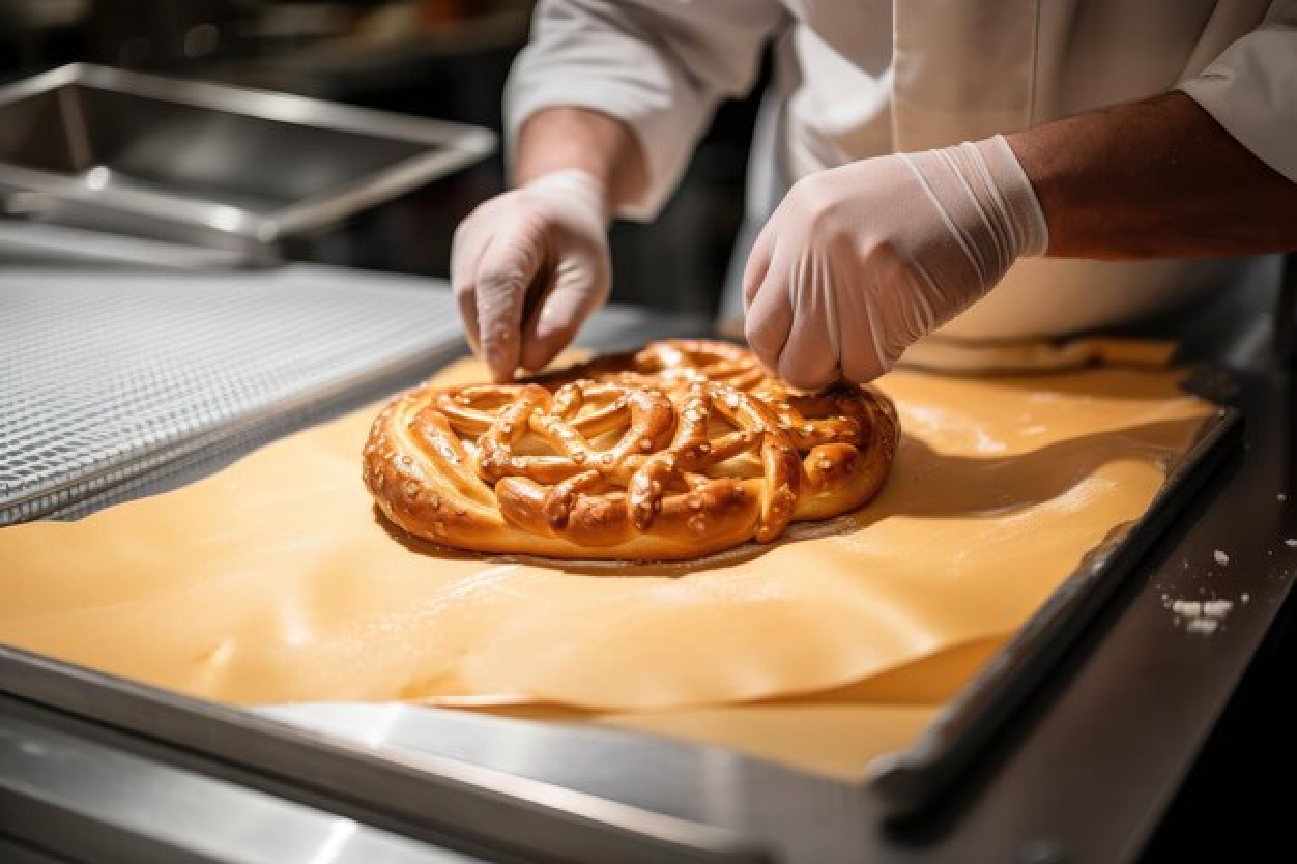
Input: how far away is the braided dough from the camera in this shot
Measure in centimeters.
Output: About 85.4 centimeters
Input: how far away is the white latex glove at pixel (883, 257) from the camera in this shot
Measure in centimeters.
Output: About 87.5 centimeters
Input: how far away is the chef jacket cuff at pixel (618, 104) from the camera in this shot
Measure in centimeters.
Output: About 117.1 centimeters
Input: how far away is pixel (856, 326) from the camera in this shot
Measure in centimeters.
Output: About 89.6 centimeters
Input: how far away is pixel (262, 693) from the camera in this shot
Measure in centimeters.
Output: About 73.8 centimeters
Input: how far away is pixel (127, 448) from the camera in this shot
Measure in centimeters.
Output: About 96.8 centimeters
